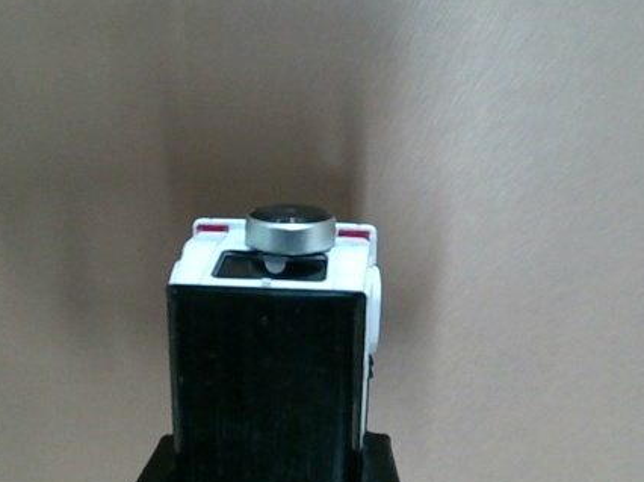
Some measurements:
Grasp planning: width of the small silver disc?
20 mm

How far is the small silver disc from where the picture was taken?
126 mm

